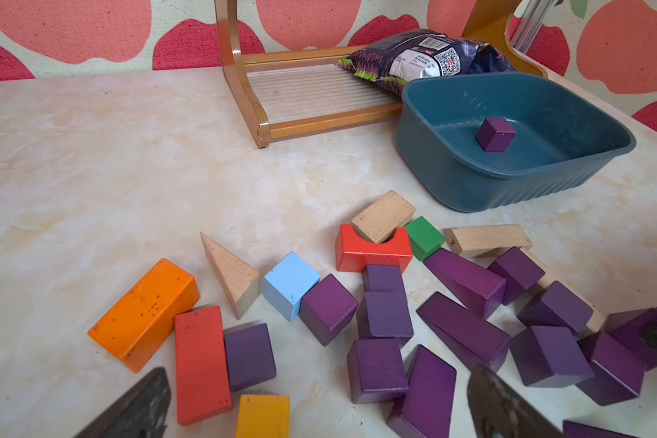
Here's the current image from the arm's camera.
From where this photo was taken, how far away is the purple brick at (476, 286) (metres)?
0.234 m
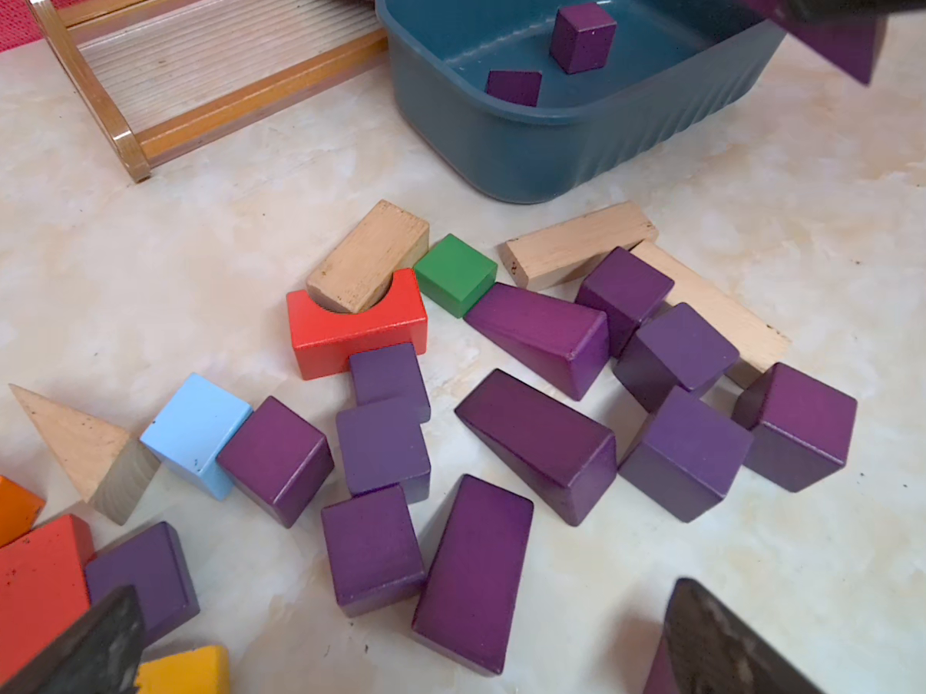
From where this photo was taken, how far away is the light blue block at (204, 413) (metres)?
0.194 m
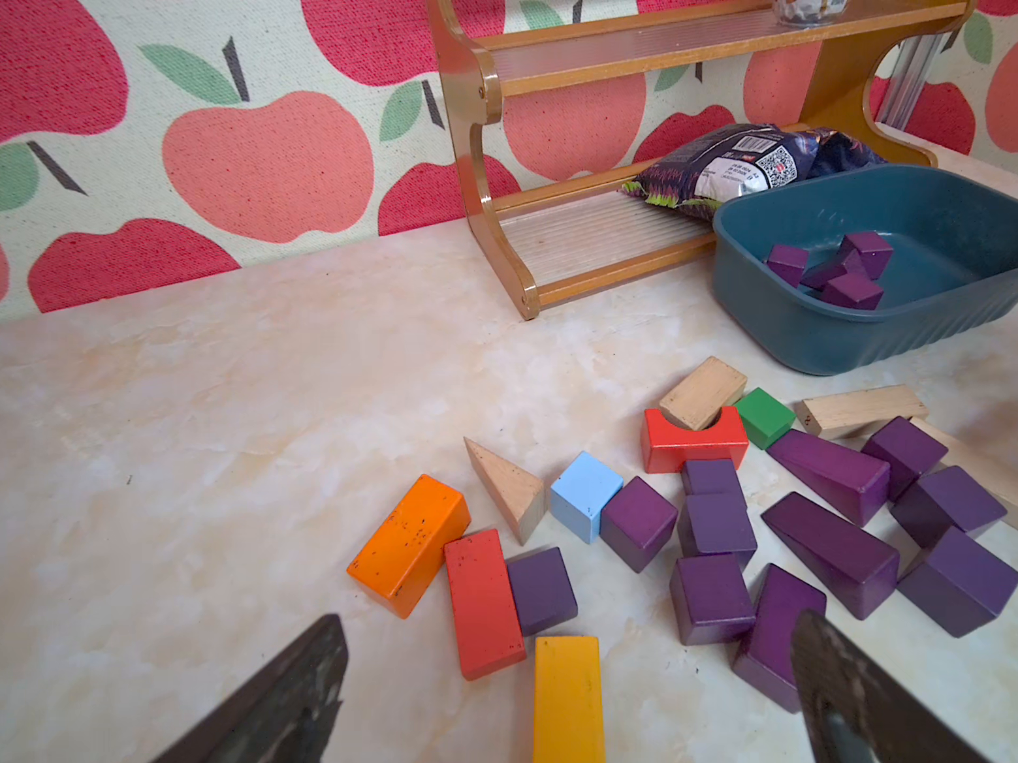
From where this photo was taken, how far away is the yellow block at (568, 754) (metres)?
0.174 m
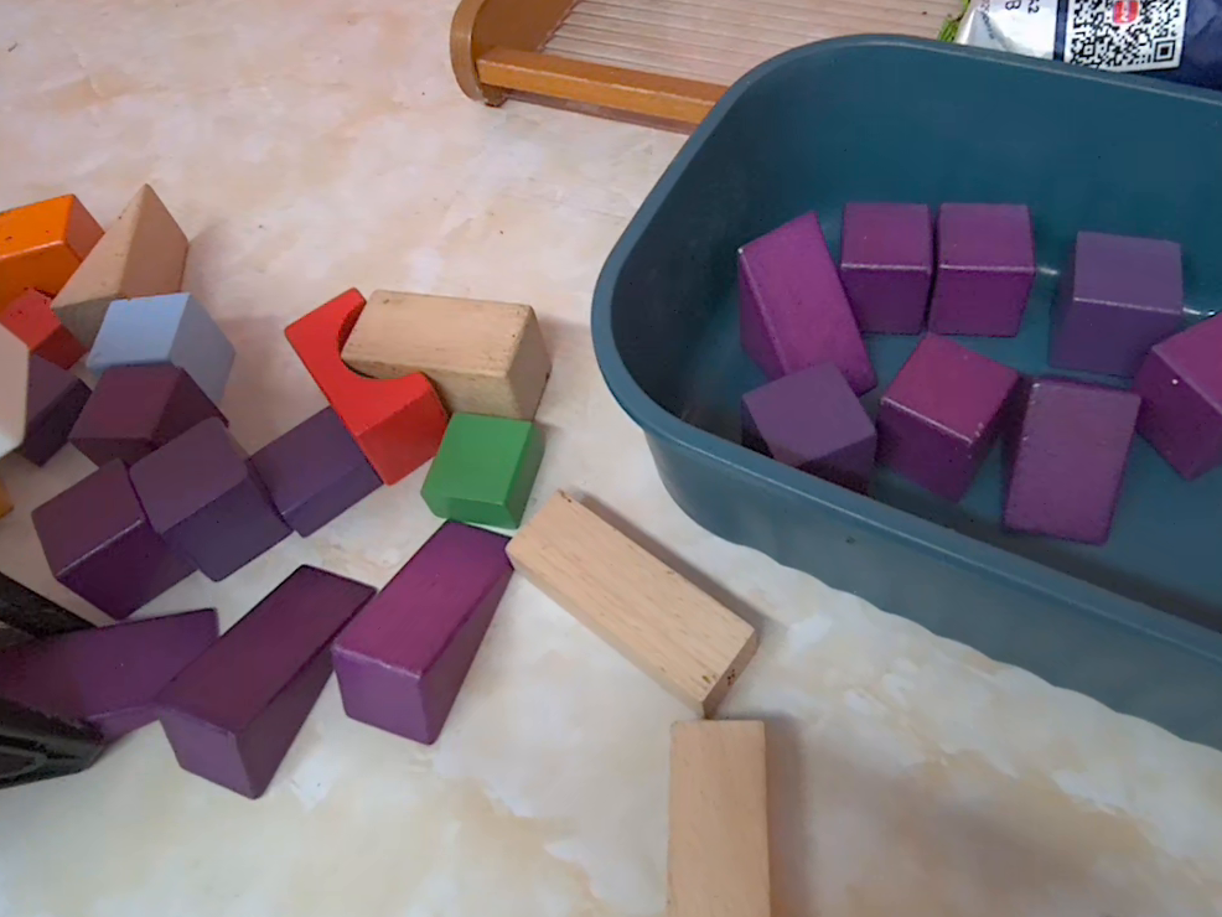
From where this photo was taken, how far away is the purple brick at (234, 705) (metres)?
0.225 m
